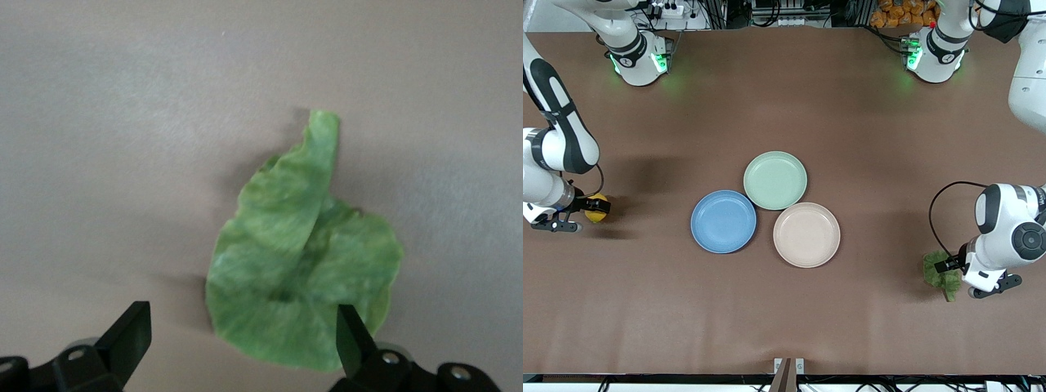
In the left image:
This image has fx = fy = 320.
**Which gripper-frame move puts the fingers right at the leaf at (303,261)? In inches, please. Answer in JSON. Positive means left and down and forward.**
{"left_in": -1.3, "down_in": -1.0, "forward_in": 0.7}

